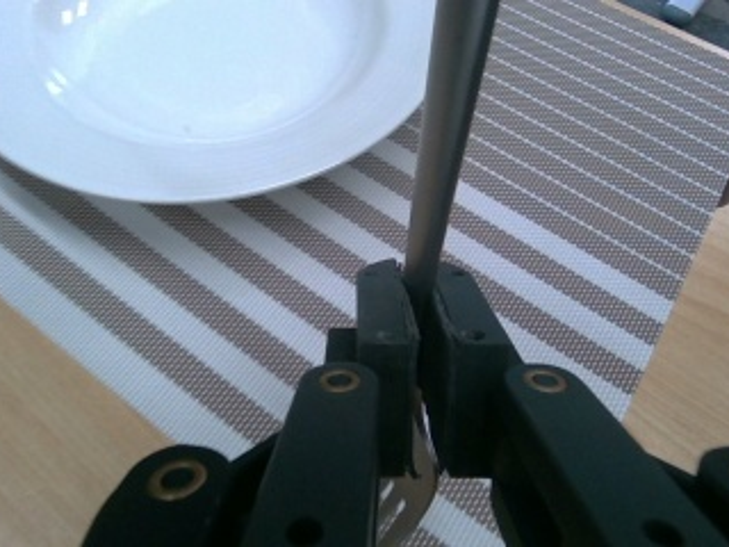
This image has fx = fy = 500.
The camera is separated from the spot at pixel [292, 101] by 0.22 meters.
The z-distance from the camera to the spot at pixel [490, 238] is 0.21 meters.
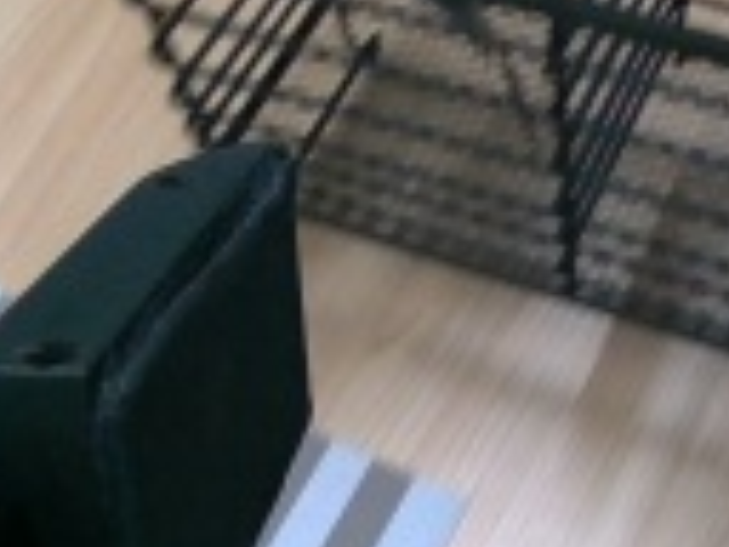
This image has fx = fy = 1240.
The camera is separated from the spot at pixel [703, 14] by 0.35 meters.
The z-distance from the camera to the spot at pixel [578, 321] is 0.31 meters.
